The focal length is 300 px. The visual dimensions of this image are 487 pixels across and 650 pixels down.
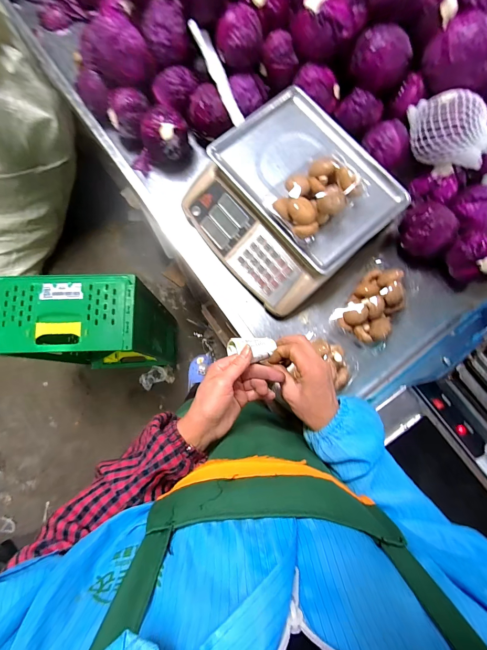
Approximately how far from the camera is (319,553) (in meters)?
0.218

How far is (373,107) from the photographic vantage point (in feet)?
2.262

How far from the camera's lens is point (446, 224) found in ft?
2.018

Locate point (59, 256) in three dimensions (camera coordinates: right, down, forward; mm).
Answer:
(-915, -341, 1506)

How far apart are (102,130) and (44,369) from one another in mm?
1041

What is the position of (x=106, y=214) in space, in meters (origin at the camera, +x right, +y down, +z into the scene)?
(-0.673, -0.544, 1.491)

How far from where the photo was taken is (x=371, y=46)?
0.629m

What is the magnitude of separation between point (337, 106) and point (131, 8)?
1.778 feet

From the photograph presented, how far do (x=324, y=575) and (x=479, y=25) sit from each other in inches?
36.80

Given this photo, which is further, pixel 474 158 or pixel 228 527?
pixel 474 158

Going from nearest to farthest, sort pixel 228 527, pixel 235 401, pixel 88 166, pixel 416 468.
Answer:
pixel 228 527 < pixel 235 401 < pixel 416 468 < pixel 88 166

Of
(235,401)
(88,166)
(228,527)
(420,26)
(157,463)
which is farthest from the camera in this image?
(88,166)

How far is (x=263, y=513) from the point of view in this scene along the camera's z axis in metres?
0.244

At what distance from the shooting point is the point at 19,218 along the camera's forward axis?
1.193 metres

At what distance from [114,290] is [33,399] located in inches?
33.05

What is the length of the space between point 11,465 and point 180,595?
1514 mm

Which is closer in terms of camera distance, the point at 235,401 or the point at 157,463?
the point at 157,463

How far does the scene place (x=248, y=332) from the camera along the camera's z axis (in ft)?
2.077

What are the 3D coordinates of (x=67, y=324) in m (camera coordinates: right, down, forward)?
(-0.475, -0.002, 0.818)

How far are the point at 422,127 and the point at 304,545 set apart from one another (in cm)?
79.1

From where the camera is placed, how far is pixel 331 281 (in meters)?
0.727

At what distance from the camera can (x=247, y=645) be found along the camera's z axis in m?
0.150

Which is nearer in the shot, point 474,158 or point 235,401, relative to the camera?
point 235,401
